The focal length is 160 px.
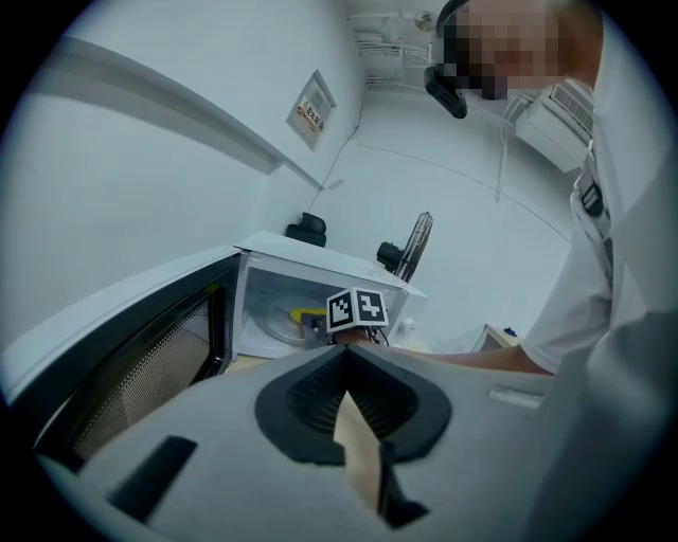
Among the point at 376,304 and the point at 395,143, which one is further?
the point at 395,143

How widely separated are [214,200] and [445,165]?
203.5cm

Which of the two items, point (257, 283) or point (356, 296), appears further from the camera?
point (257, 283)

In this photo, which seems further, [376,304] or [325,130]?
[325,130]

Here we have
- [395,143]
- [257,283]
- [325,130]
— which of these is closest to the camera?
[257,283]

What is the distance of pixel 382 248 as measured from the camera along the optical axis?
1.215 meters

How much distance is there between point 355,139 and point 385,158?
44.7 cm

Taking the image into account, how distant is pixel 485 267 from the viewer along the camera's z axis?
130.6cm

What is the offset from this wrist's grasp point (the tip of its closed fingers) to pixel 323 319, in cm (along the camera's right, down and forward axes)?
(-4.4, 4.5, 18.8)

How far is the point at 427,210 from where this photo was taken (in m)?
1.426

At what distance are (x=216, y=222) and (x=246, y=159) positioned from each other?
47.1 centimetres

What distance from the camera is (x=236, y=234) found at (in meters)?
1.065

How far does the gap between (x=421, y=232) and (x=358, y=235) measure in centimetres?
71.8

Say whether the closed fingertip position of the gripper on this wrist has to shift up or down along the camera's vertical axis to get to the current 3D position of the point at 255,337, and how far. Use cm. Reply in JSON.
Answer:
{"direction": "down", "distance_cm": 10.4}

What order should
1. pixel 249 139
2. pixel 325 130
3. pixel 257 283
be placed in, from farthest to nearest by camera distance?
pixel 325 130 > pixel 249 139 > pixel 257 283

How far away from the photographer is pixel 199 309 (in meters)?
0.159

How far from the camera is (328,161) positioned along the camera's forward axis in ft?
4.895

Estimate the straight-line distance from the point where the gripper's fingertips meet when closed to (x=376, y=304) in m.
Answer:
0.160

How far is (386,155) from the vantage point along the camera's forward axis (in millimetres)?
1487

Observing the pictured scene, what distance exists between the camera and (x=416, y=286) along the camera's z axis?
4.980 ft

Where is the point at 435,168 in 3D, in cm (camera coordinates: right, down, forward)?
(96.0, -102.5, 135.4)

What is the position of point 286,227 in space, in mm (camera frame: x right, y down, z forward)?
(-519, -383, 1415)

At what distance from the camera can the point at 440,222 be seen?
140.3 cm

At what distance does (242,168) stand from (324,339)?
1184 mm

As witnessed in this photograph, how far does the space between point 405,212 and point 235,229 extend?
1509mm

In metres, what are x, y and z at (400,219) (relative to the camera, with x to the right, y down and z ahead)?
(0.583, -0.486, 1.509)

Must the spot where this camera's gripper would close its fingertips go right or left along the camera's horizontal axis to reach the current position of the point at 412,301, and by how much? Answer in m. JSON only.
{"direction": "right", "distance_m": 0.155}
